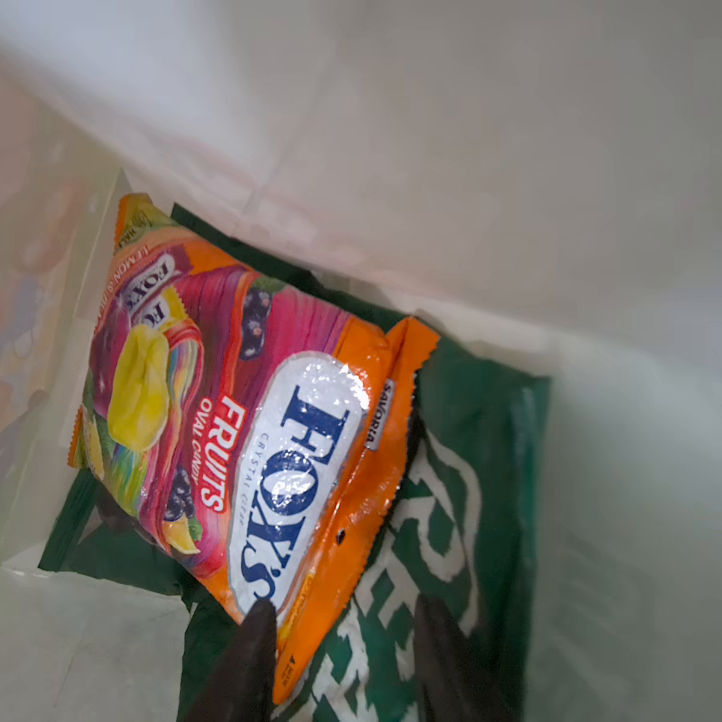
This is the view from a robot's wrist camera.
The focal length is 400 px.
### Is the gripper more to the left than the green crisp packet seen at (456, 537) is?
Yep

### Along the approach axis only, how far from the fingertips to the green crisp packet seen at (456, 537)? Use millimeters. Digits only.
13

